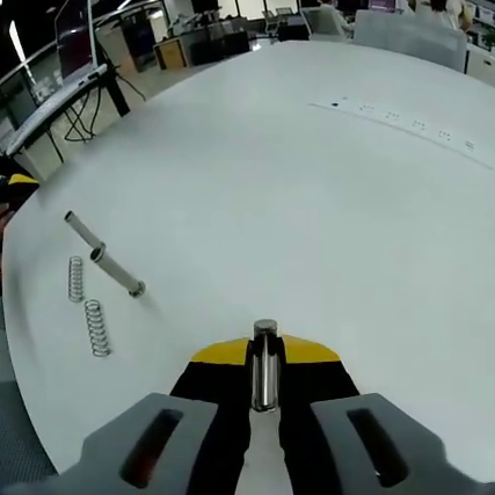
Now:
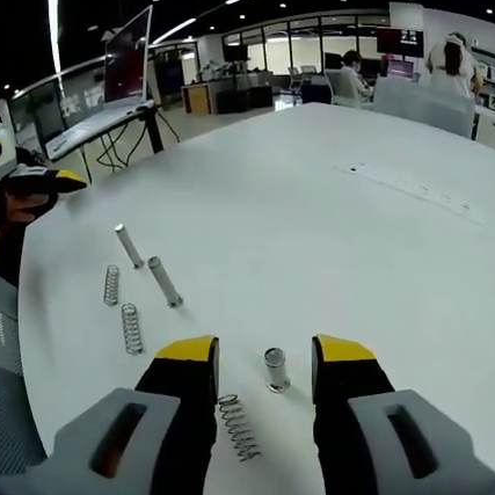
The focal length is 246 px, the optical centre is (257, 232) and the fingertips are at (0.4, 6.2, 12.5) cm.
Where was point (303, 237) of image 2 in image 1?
[280, 190]
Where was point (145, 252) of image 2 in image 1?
[107, 233]
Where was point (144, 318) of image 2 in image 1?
[108, 313]
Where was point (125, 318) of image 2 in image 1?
[90, 315]
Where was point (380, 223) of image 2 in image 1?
[373, 166]
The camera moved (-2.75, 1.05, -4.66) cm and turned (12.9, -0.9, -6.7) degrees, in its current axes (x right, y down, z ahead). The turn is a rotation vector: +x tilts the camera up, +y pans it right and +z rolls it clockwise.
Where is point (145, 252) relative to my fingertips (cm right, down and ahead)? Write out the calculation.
Match in image 1: (107, 233)
Lens distortion: too large to triangulate
Depth ≈ 29.2 cm
Right of the camera ≈ -14.3 cm
Down from the camera ≈ 2.6 cm
From the fingertips = (right, down, depth) - fingertips = (-14.3, 2.6, 29.2) - (0.4, 6.2, 12.5) = (-14.7, -3.6, 16.7) cm
Would closing now pinch that exact spot? no
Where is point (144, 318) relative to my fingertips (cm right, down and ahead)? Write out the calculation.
Match in image 1: (108, 313)
Lens distortion: too large to triangulate
Depth ≈ 21.1 cm
Right of the camera ≈ -11.0 cm
Down from the camera ≈ 8.4 cm
From the fingertips = (right, down, depth) - fingertips = (-11.0, 8.4, 21.1) - (0.4, 6.2, 12.5) = (-11.4, 2.2, 8.6) cm
Would closing now pinch that exact spot? no
